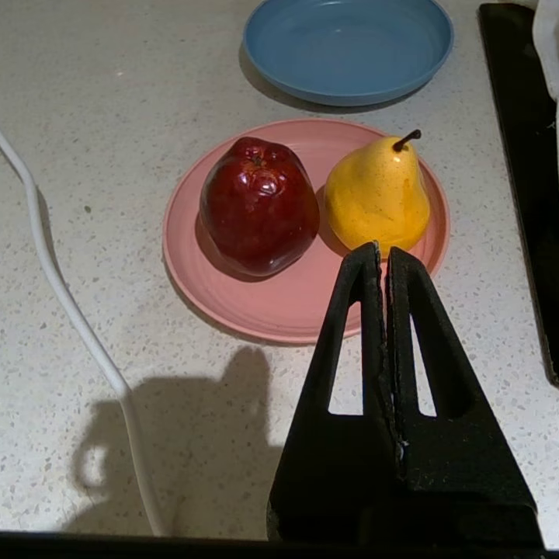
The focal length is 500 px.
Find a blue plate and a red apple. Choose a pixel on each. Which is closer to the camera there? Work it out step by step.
Blue plate: pixel (348, 53), depth: about 45.0 cm
Red apple: pixel (258, 210), depth: about 26.2 cm
Comparison: 26.2 < 45.0
Answer: red apple
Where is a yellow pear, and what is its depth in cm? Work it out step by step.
Pixel: (373, 192)
Opposite edges: (325, 203), (425, 191)
Size in pixels = sqrt((425 - 325)^2 + (203 - 191)^2) = 101 px
Actual size: about 5.8 cm
Distance from the camera = focal length * actual size / size in pixels = 500 * 5.8 / 101 = 28.7 cm
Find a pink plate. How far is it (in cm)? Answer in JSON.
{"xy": [272, 309], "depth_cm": 30.0}
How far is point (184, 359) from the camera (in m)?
0.29
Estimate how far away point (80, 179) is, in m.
0.36
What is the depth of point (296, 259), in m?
0.30
